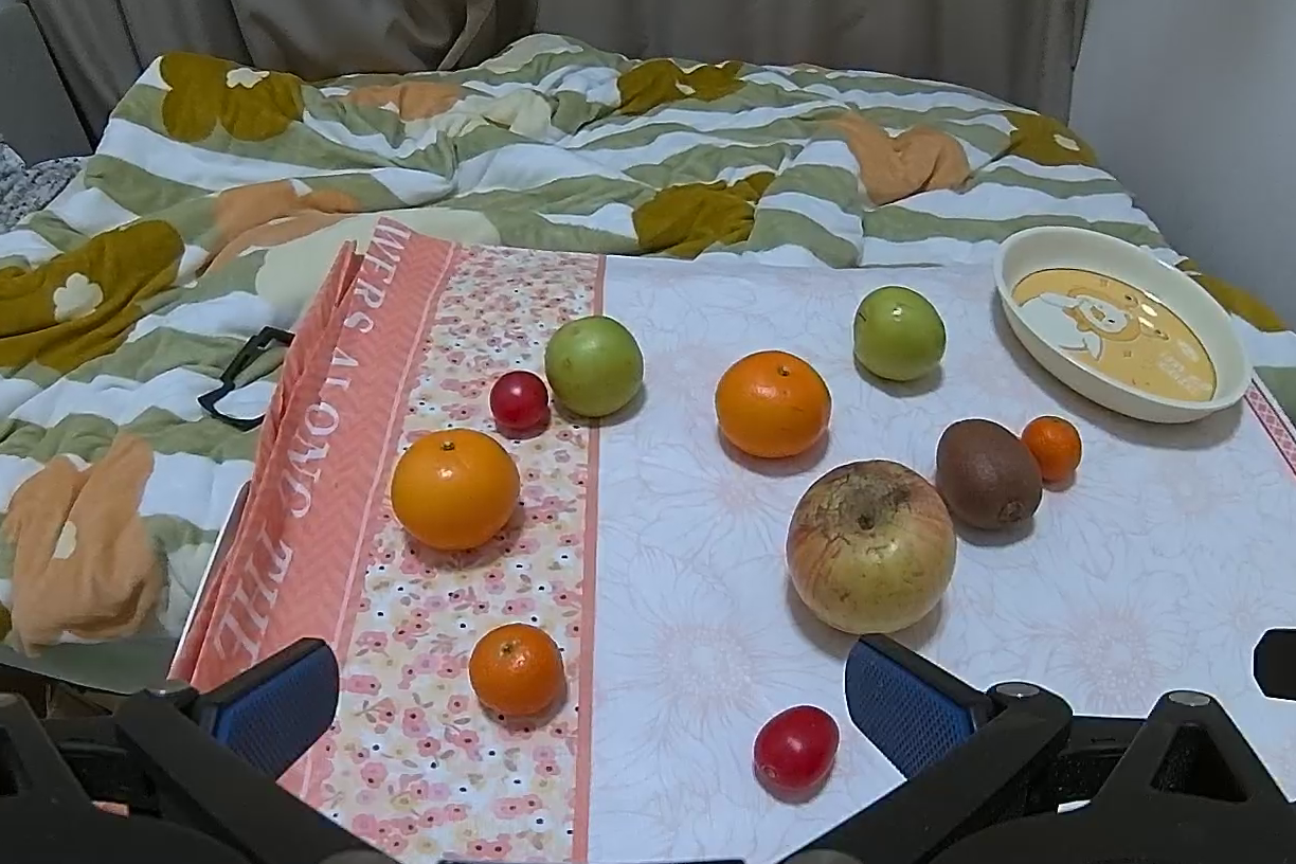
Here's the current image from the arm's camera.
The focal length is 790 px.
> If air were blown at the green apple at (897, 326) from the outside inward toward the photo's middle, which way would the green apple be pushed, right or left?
left
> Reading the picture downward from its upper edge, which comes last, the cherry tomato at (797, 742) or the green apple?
the cherry tomato
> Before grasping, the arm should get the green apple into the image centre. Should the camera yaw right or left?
right
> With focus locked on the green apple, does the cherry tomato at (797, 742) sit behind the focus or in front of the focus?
in front of the focus
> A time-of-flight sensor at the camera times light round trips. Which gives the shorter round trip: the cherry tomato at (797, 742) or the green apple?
the cherry tomato
